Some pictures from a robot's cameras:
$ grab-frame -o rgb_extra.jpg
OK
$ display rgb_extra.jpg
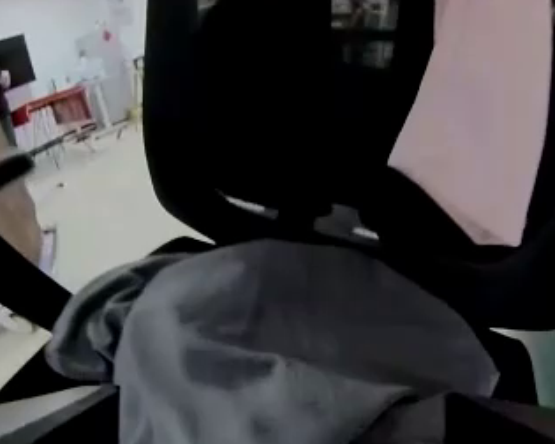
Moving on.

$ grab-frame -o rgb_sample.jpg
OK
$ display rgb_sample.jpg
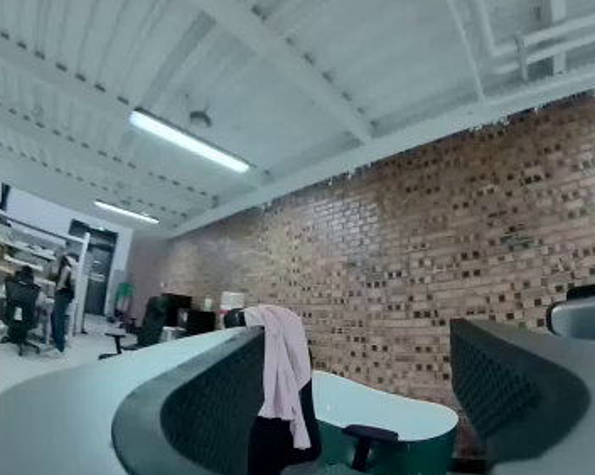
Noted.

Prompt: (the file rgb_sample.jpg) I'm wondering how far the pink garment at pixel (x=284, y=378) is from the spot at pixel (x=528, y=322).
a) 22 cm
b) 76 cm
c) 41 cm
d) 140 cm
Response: d)

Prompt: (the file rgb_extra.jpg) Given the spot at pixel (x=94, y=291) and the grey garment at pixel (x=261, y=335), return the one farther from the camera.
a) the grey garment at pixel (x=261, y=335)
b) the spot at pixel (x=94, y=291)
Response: b)

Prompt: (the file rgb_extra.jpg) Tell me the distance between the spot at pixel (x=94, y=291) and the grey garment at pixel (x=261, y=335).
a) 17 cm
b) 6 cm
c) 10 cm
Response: a)

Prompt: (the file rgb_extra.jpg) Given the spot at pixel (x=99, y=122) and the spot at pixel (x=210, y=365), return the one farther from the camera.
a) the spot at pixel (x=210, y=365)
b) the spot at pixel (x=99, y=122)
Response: b)

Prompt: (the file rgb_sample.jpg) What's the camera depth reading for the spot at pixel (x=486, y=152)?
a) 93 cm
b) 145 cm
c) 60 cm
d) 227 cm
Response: b)

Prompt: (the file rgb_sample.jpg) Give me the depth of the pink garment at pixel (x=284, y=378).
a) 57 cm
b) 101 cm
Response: b)

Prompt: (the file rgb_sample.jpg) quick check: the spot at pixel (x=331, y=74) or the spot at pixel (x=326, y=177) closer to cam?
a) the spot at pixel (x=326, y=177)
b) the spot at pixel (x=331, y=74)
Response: b)

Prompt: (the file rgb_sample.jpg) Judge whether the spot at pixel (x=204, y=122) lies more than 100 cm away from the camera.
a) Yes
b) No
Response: a)

